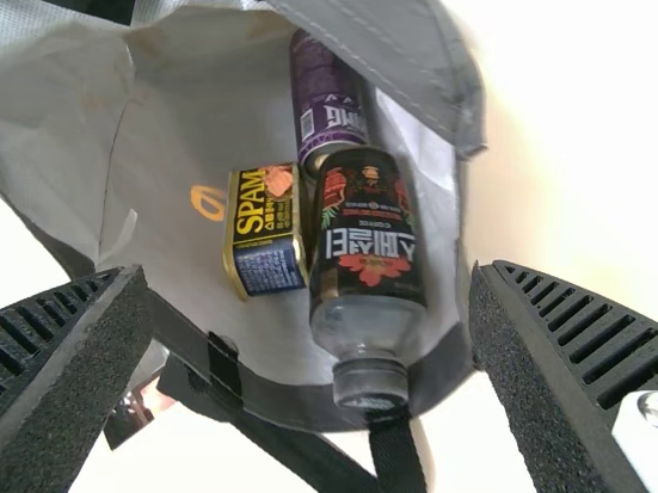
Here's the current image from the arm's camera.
What depth does the camera see the purple can at x=325, y=97 at in centimeters? Roughly is fine.
35 cm
Looking at this photo, is the spot at pixel x=491, y=42 farther from the camera than the bottle at x=367, y=229? Return a boolean.
true
Which one is more distant from the lens: the SPAM tin at x=268, y=229 or the spot at pixel x=555, y=473?
the SPAM tin at x=268, y=229
